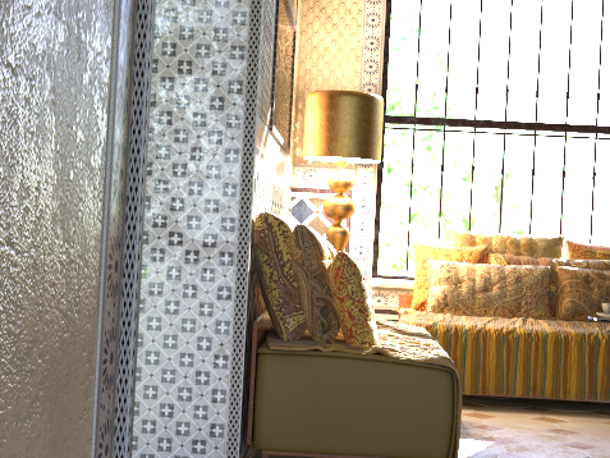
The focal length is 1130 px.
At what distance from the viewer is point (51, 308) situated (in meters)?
2.32

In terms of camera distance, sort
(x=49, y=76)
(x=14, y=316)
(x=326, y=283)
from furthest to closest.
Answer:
(x=326, y=283), (x=49, y=76), (x=14, y=316)

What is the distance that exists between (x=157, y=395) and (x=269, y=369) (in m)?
0.73

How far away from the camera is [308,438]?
22.5ft

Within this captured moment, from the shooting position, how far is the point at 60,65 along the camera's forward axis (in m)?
2.29

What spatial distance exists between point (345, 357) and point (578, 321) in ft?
14.3

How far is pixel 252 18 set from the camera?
21.3 ft

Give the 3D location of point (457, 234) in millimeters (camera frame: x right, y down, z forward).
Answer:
(1514, 58, 11258)

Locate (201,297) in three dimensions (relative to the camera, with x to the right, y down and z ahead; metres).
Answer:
(-0.60, 0.39, 6.52)

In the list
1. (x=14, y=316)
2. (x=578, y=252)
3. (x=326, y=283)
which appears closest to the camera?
(x=14, y=316)

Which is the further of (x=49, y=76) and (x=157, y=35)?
(x=157, y=35)

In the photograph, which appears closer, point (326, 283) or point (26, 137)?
point (26, 137)

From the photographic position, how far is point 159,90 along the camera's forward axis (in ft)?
21.5

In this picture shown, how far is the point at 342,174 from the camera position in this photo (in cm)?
1064

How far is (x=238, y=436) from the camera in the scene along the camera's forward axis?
21.3ft

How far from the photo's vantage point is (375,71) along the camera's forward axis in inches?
452

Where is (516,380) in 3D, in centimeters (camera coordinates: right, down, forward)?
(188, 135, 1007)

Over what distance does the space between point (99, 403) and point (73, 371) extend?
0.93 feet

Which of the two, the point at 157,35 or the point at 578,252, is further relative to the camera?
the point at 578,252

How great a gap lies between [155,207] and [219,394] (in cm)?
114

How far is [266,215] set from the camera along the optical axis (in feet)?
23.3

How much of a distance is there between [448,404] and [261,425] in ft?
3.74

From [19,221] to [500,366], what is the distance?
844cm
